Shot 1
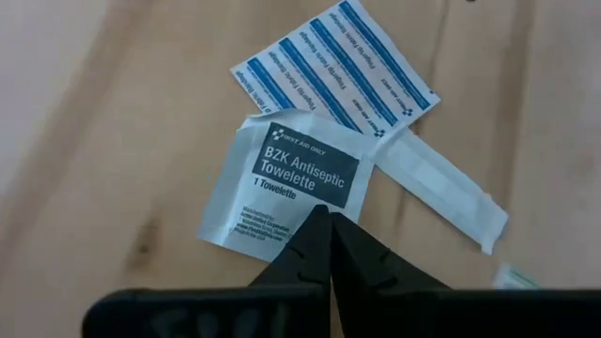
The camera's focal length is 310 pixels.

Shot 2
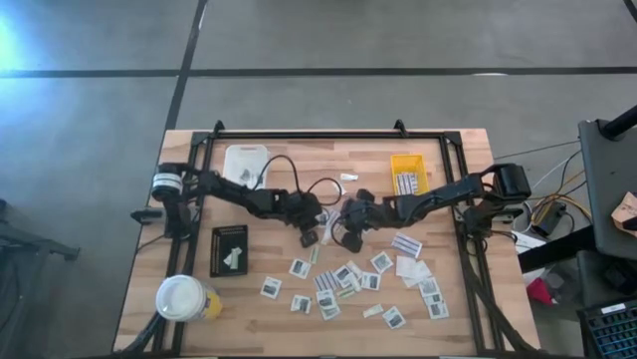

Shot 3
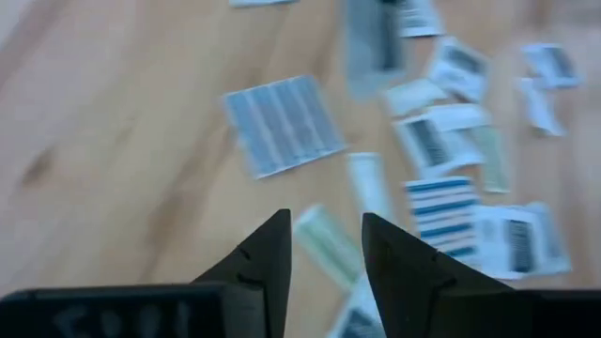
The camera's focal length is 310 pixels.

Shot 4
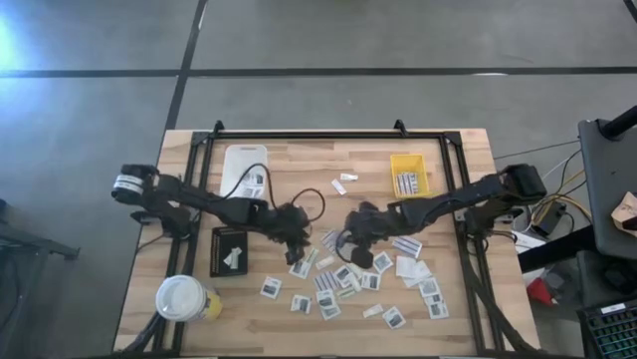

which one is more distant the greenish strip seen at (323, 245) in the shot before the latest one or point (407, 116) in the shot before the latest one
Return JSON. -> {"result": "point (407, 116) in the shot before the latest one"}
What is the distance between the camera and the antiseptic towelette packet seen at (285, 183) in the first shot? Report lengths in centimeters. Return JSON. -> {"result_cm": 10.0}
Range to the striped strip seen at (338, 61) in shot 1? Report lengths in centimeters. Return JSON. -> {"result_cm": 11.3}
